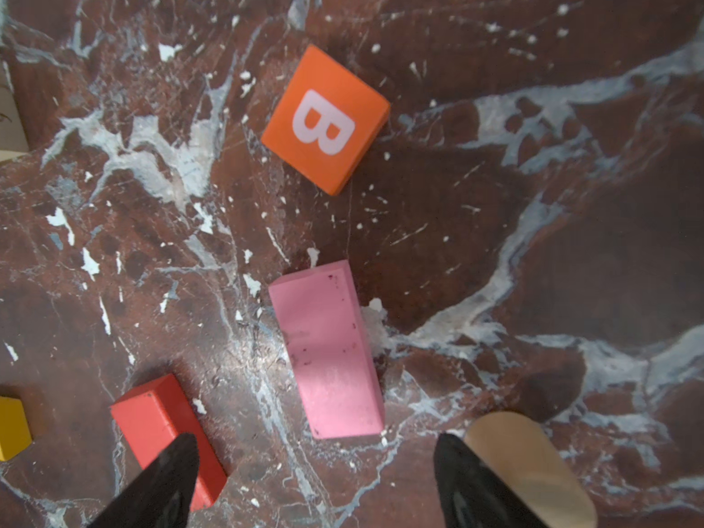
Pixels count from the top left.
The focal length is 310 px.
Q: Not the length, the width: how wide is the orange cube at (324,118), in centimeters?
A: 3.0 cm.
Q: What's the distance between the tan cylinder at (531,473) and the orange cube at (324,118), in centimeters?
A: 11.7 cm.
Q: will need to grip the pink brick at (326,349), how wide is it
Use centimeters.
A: 3.0 cm.
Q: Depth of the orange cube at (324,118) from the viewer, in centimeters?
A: 9.3 cm.
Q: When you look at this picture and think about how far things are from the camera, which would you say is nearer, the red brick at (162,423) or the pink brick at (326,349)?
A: The pink brick.
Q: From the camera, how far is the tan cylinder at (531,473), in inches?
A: 3.6 in.
